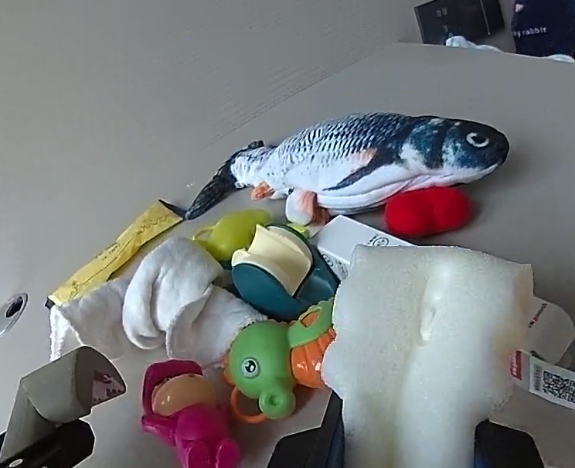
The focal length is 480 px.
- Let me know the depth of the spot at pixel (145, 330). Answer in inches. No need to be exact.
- About 11 inches
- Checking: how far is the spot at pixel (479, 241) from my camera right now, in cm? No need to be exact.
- About 25 centimeters
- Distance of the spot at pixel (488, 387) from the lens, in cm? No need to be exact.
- About 9 centimeters
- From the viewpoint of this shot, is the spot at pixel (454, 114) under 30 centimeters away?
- No
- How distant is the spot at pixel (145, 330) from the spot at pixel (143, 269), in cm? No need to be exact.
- About 4 centimeters
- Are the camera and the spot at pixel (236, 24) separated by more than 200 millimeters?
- Yes
